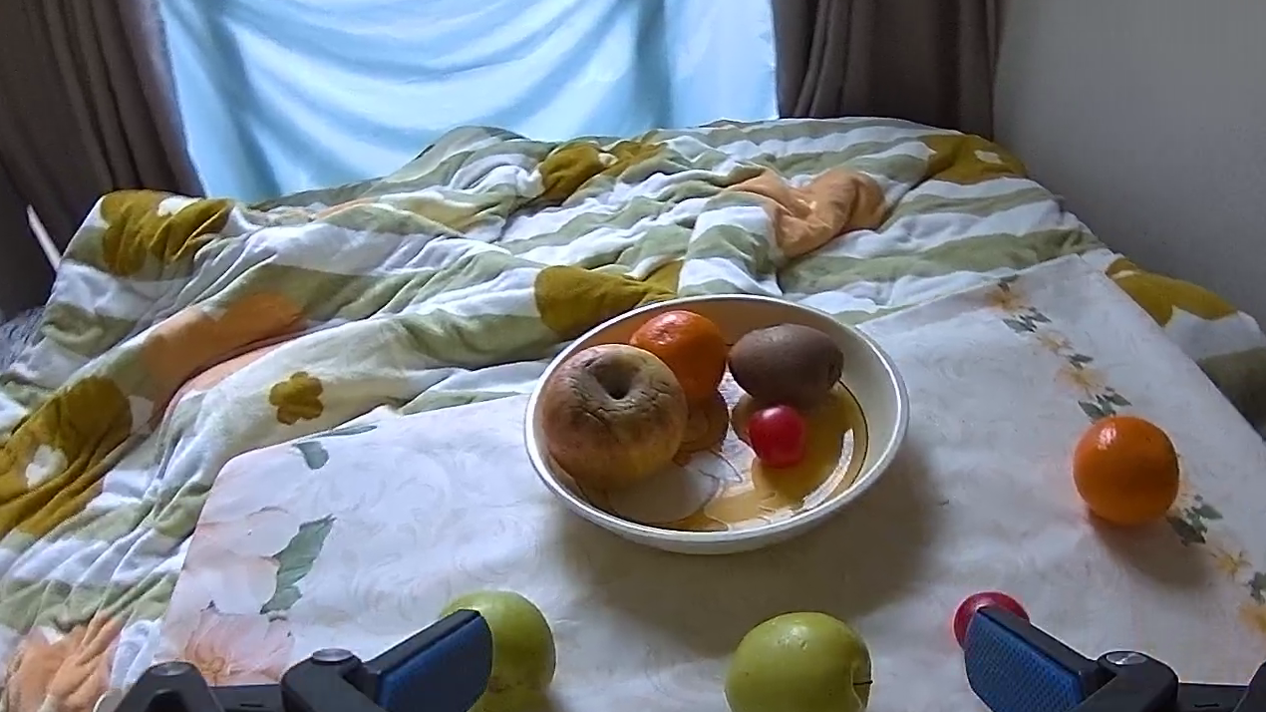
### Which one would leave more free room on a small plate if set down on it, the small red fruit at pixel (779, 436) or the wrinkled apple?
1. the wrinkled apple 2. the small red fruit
2.

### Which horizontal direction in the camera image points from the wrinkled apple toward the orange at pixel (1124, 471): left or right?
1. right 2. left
1.

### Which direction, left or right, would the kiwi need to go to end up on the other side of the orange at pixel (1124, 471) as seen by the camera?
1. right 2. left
1.

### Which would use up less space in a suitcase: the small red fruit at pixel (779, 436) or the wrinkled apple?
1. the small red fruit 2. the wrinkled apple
1.

